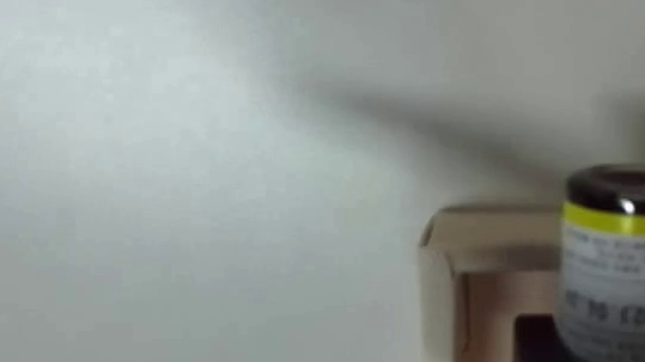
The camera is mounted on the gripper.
what is distance of point x=469, y=329 to the camera
Give it in centimetres.

19.8

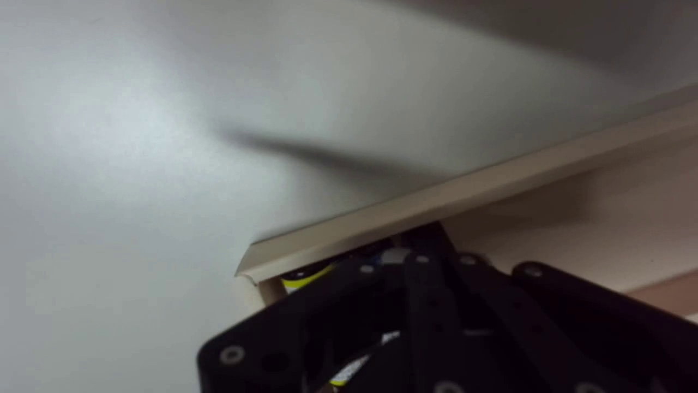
what is distance of point x=524, y=159 to the camera
Give it in centimetres.

17.2

